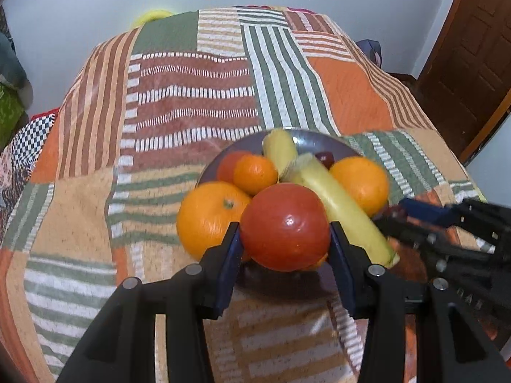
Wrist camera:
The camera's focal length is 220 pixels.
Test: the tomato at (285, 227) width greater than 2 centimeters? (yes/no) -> yes
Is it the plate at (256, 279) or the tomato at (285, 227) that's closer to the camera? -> the tomato
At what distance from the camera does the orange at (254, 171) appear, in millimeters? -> approximately 159 millimeters
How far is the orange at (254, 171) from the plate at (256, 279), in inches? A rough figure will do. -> approximately 3 inches
